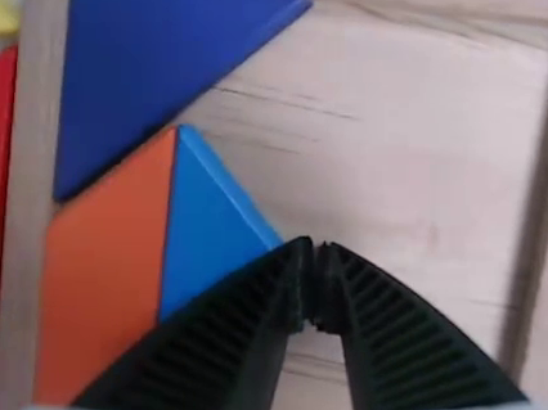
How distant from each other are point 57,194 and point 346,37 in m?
0.07

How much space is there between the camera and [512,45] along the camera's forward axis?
0.375 ft

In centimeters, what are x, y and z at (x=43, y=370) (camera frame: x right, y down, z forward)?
(-5.1, 3.7, 14.0)

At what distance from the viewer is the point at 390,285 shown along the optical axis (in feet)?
0.36

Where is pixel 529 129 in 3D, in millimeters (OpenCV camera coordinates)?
(54, -16, 117)

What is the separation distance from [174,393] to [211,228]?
4.4 centimetres

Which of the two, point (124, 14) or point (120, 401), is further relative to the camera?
point (124, 14)

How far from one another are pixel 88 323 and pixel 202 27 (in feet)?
0.23

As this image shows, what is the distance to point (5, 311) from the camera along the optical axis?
0.14 metres

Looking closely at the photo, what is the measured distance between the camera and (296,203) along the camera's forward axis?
130mm

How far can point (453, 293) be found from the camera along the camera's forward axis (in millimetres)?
127

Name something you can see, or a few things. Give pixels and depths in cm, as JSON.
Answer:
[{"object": "light blue triangle", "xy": [205, 222], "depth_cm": 12.7}, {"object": "dark blue triangle", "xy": [148, 63], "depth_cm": 12.3}]

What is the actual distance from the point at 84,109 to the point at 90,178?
1.5cm

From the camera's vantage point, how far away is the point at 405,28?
11.7cm

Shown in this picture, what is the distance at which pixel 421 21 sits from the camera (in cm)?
11.6

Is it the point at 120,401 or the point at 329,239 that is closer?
the point at 120,401

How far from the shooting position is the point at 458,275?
0.415ft
